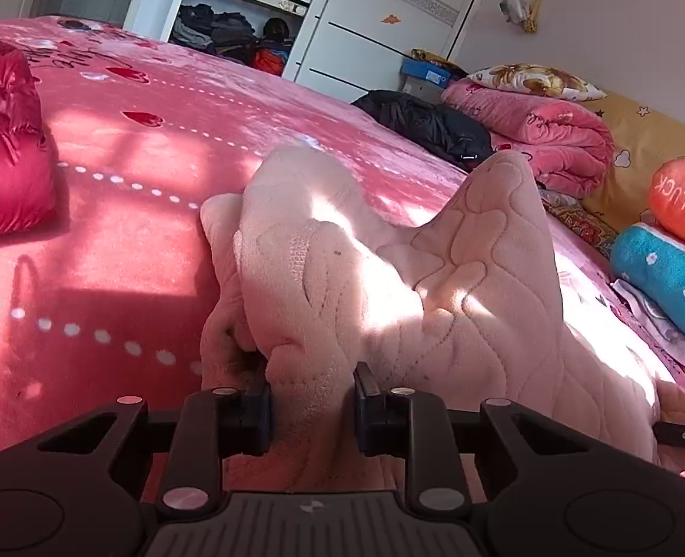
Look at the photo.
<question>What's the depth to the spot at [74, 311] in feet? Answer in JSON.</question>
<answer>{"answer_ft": 0.6}</answer>
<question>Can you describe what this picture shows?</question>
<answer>A dark gripper holds a pale pink quilted garment on a sunlit bed with a pink cover, with bedding, a dark jacket and a white wardrobe behind.</answer>
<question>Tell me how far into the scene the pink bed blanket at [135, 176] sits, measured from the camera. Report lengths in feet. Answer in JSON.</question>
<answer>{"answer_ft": 1.1}</answer>
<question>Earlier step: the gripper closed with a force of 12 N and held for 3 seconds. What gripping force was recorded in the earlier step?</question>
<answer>12 N</answer>
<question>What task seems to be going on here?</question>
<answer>Handling clothing, perhaps to fold it</answer>
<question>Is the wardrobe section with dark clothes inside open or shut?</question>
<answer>Open</answer>
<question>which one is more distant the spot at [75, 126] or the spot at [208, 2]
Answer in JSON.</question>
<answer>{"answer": "spot at [208, 2]"}</answer>
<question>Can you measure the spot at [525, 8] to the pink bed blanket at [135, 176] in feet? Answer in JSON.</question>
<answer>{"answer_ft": 7.3}</answer>
